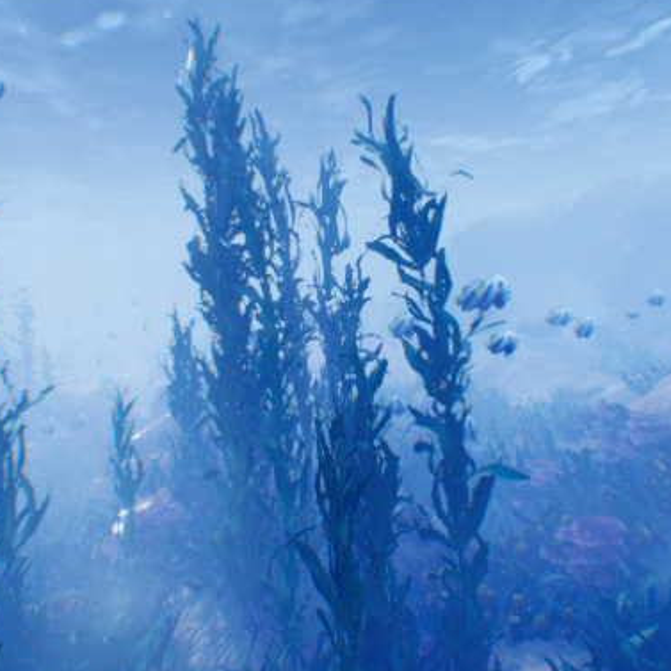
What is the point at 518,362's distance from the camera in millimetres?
25208

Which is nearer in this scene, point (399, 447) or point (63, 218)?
point (399, 447)

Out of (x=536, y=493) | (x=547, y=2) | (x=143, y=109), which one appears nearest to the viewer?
(x=536, y=493)

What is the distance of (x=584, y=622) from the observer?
8.82 meters

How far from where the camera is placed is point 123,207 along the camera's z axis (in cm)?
4197

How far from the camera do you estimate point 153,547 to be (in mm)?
10342

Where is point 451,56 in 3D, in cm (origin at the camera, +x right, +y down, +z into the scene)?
(390, -946, 1837)

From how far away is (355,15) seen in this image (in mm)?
14943

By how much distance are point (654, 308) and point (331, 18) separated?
22496mm

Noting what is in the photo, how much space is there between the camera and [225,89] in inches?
307

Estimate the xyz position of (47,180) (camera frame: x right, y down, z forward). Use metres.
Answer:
(-16.04, -8.75, 31.34)

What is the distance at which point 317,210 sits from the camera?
10220mm

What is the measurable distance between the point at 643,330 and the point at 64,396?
983 inches

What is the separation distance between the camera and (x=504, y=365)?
82.6 feet

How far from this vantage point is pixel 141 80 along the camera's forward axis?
1832cm

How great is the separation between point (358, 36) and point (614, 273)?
68.3ft

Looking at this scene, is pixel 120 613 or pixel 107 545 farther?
pixel 107 545

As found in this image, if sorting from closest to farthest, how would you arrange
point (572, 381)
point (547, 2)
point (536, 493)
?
point (536, 493), point (547, 2), point (572, 381)

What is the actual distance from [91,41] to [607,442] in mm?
16576

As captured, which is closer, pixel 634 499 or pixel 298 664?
pixel 298 664

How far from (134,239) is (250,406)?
6037 cm

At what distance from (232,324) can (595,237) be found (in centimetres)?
2828

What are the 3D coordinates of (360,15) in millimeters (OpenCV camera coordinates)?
(684, -8868, 14970)
